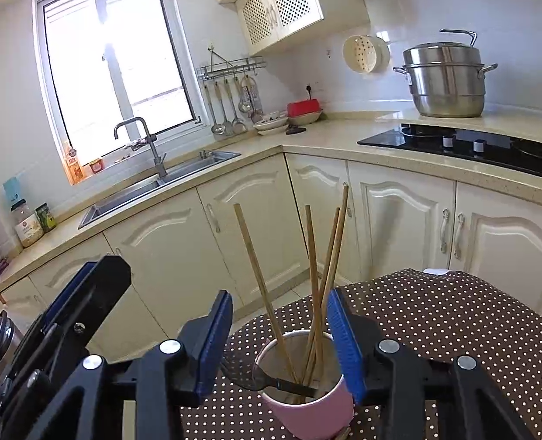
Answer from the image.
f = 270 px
- What distance separates the surface at (131, 119) from the camera?
- ~45.6 inches
- Give the depth of the surface at (442, 163) relative to the camera.
- ~21.9 inches
- Find the distance between the surface at (381, 391) and the camera.
- ~2.4 inches
- How far away from the viewer does the surface at (223, 185) sit?
- ~42.8 inches
- What depth does the camera see the surface at (205, 19) at?
- ~50.3 inches
- Is the surface at (302, 2) out past 80 inches from the camera? Yes or no?
- no
- How far is the surface at (185, 70) from me, looking through this camera?
- ~54.2 inches
